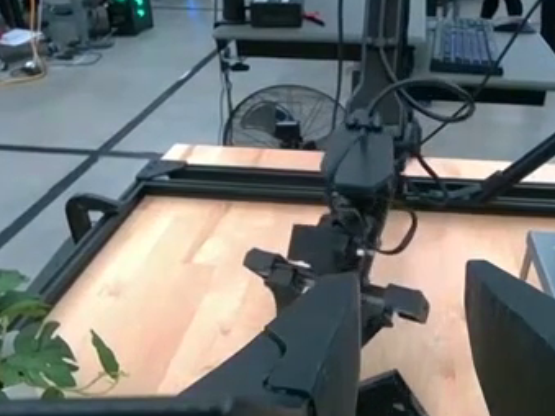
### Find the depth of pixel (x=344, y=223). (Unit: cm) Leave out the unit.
47.2

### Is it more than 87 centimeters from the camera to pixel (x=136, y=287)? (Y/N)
N

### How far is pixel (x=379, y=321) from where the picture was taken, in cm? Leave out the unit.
48.3

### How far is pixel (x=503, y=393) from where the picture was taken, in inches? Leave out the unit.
3.2

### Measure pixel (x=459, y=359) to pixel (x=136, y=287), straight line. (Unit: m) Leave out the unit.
0.380

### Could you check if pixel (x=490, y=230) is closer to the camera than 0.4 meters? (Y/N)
N

